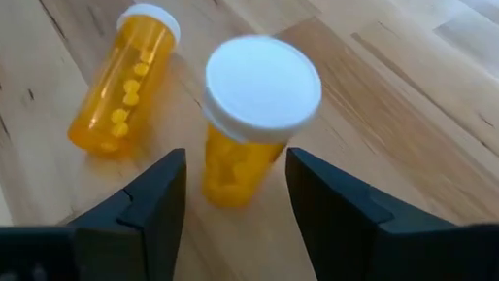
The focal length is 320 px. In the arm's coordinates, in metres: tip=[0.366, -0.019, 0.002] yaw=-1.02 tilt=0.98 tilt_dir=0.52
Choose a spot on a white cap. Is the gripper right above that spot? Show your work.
White cap: pixel (262, 80)
Where the gripper would land: (243, 160)
Error right in the image ≈ -0.002 m
Error up in the image ≈ -0.003 m
Image right, in the arm's axes = (cos(yaw), sin(yaw)) = (cos(-1.02), sin(-1.02)) = (0.523, -0.852)
Image up, in the arm's axes = (-sin(yaw), cos(yaw)) = (0.852, 0.523)
Move = error right * image right + error up * image up = -0.002 * (0.523, -0.852) + (-0.003) * (0.852, 0.523) = (-0.004, 0.000) m
Goal = tip + move = (0.366, -0.019) + (-0.004, 0.000) = (0.362, -0.019) m
Distance to move = sqrt((-0.004)^2 + 0.000^2) = 0.004 m
Lined up (within 0.02 m)? 0.004 < 0.02, so yes
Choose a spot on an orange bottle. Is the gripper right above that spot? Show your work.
Orange bottle: pixel (107, 123)
Where the gripper would land: (243, 160)
Error right in the image ≈ -0.050 m
Error up in the image ≈ 0.016 m
Image right, in the arm's axes = (cos(yaw), sin(yaw)) = (cos(-1.02), sin(-1.02)) = (0.523, -0.852)
Image up, in the arm's axes = (-sin(yaw), cos(yaw)) = (0.852, 0.523)
Move = error right * image right + error up * image up = -0.050 * (0.523, -0.852) + 0.016 * (0.852, 0.523) = (-0.013, 0.051) m
Goal = tip + move = (0.366, -0.019) + (-0.013, 0.051) = (0.353, 0.032) m
Distance to move = sqrt((-0.013)^2 + 0.051^2) = 0.053 m
Lined up (within 0.02 m)? 0.053 >= 0.02, so no
